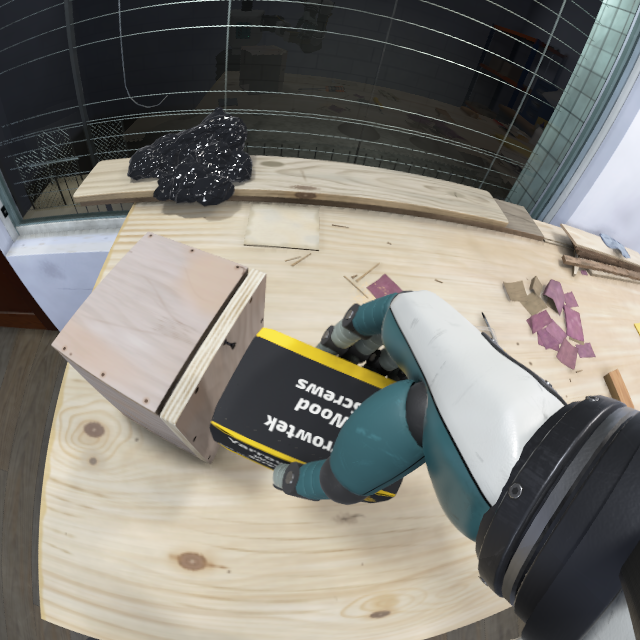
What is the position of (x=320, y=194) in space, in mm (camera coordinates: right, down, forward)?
(1, -283, 703)

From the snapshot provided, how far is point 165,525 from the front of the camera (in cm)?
33.6

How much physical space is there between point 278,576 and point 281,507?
0.317ft

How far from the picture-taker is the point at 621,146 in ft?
2.03

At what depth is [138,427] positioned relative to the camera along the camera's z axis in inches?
15.88

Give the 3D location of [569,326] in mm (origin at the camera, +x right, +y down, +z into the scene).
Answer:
(621, 16, 652)

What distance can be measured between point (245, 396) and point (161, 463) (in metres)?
0.32

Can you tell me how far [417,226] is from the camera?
0.76 meters

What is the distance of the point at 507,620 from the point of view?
884mm

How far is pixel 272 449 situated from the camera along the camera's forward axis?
15.8 cm

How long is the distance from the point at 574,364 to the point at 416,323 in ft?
2.39

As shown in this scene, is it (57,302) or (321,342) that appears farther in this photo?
(57,302)

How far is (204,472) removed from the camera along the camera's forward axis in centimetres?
38.8

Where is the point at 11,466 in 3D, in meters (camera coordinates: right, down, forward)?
(-1.455, 0.691, 0.942)

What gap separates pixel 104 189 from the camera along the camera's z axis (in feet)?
2.04

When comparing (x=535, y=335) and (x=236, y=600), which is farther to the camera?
(x=535, y=335)

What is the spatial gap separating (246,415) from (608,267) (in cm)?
128.9

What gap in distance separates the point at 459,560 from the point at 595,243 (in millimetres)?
1080

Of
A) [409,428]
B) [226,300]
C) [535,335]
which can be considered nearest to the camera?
[409,428]

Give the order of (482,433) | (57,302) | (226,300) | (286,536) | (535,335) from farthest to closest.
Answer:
(57,302), (535,335), (286,536), (226,300), (482,433)

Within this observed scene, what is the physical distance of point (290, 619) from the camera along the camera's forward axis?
0.954 ft

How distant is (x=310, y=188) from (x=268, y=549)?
0.69m

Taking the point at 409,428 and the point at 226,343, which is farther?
the point at 226,343
